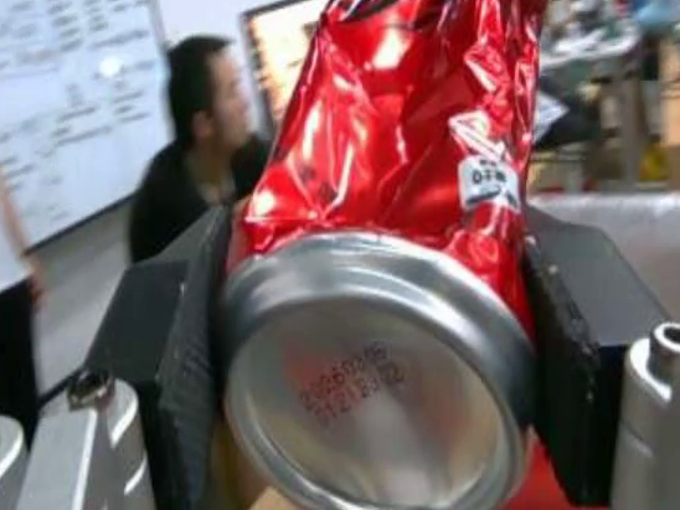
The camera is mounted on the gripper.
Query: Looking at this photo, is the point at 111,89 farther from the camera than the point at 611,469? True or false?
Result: true
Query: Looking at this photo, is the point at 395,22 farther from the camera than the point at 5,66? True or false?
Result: false
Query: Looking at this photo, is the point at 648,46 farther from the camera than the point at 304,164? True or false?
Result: true
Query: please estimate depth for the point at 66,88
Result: 2.44 m
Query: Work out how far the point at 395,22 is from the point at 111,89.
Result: 2.75 m
